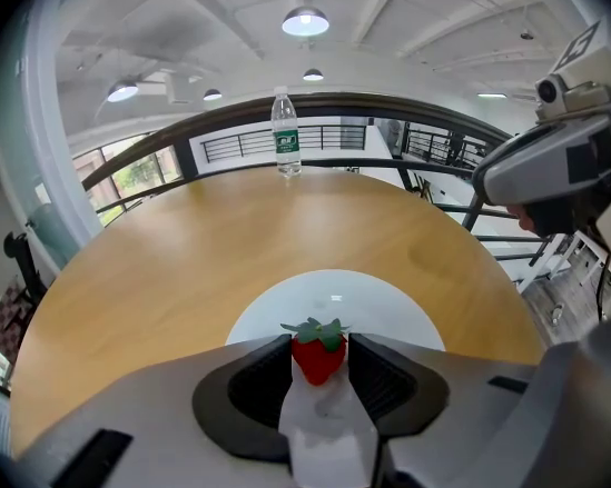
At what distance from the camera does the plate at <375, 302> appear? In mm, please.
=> Roughly 119 mm
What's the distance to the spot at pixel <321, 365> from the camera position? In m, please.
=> Roughly 0.083 m
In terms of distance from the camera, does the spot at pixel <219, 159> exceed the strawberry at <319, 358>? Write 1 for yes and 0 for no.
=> 1
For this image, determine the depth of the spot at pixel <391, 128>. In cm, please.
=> Roughly 476.3 cm
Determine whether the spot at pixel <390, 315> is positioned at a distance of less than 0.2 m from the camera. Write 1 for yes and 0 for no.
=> 1
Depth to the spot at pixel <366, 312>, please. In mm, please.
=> Roughly 114 mm
